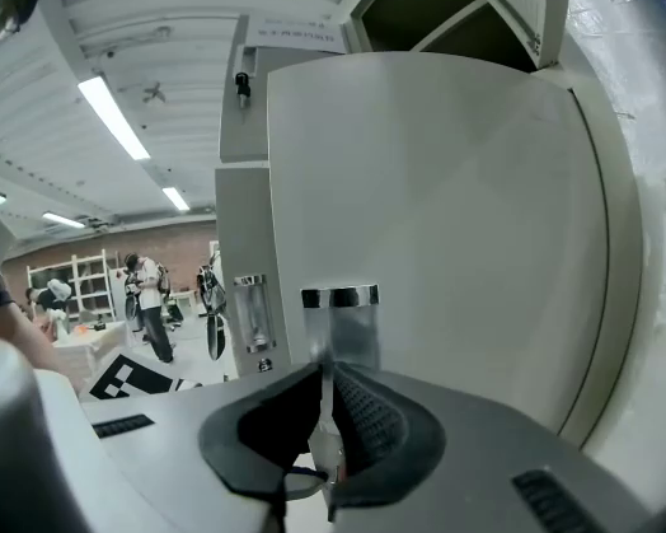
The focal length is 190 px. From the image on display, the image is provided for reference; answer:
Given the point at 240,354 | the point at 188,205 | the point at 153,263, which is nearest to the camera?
the point at 240,354

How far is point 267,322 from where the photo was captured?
243 mm

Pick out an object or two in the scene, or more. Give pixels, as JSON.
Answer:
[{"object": "thin chrome handle", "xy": [339, 299]}]

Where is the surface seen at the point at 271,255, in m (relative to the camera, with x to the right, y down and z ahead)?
(-0.081, -0.015, 0.247)

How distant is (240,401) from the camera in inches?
2.34

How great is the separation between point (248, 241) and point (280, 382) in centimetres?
19.3

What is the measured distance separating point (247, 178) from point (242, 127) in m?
0.116

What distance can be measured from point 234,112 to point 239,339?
0.353m

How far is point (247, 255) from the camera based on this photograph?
230mm

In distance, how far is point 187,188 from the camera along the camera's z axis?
10.238 ft

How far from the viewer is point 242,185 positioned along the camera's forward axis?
0.744ft

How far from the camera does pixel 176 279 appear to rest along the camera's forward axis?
3485mm

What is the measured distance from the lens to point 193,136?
202.2 centimetres

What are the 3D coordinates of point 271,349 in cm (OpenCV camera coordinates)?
(-8.4, 11.4, 24.4)

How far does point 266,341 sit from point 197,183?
4158mm

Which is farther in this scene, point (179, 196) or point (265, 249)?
point (179, 196)

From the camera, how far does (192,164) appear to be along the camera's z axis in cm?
255.1

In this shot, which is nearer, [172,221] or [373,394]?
[373,394]
